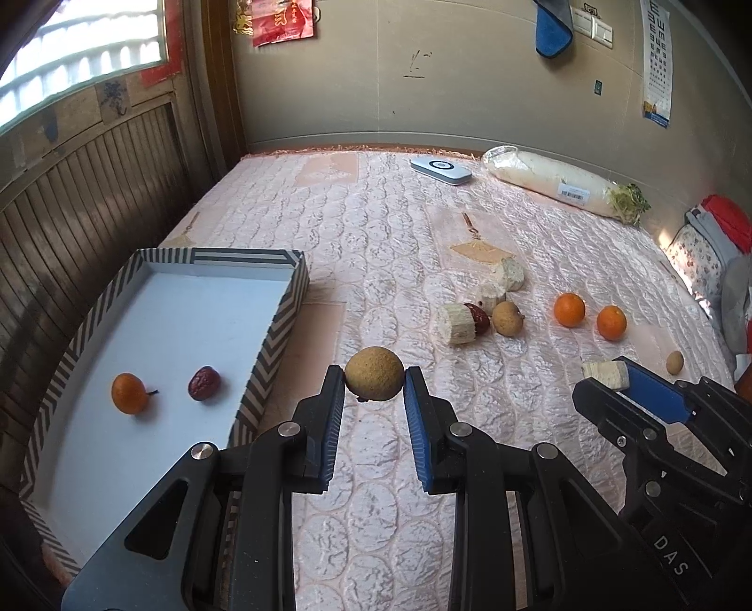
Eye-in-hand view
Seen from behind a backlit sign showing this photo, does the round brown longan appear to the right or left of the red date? left
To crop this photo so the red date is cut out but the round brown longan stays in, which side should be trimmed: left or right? left
